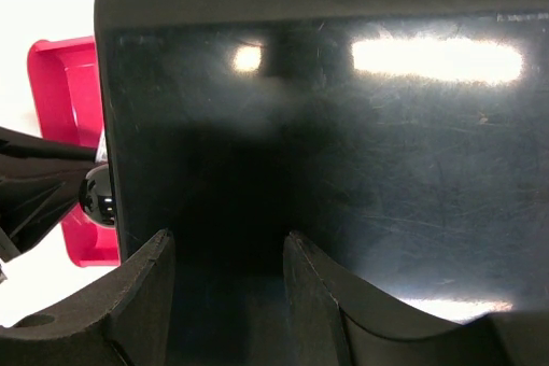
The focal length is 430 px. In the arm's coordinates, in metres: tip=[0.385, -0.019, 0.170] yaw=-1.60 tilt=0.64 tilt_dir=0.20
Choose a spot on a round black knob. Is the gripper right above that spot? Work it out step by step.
Round black knob: pixel (96, 199)
Where the gripper would land: (230, 235)
Offset right in the picture ≈ -0.063 m
Offset up in the picture ≈ 0.003 m
Picture right, in the arm's axes = (cos(yaw), sin(yaw)) = (cos(-1.60), sin(-1.60)) = (-0.029, -1.000)
Picture up, in the arm's axes = (-sin(yaw), cos(yaw)) = (1.000, -0.029)
Move = offset right × picture right + offset up × picture up = -0.063 × (-0.029, -1.000) + 0.003 × (1.000, -0.029) = (0.005, 0.063) m
New position = tip + move = (0.385, -0.019) + (0.005, 0.063) = (0.390, 0.044) m
Distance to move = √(0.005² + 0.063²) = 0.063 m
Lined up (within 0.02 m)? 0.063 ≥ 0.02, so no
